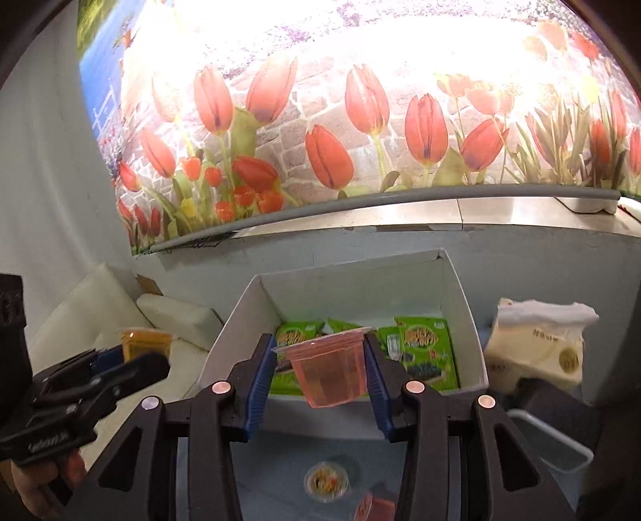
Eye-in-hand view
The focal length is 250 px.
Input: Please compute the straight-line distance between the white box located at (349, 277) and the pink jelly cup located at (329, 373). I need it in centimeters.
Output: 26.2 cm
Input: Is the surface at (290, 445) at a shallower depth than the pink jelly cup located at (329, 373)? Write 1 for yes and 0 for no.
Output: 0
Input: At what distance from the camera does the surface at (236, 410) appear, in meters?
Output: 0.071 m
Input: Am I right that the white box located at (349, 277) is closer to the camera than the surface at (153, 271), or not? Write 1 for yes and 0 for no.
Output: 1
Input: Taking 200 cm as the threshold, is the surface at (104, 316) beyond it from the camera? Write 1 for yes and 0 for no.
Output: 0
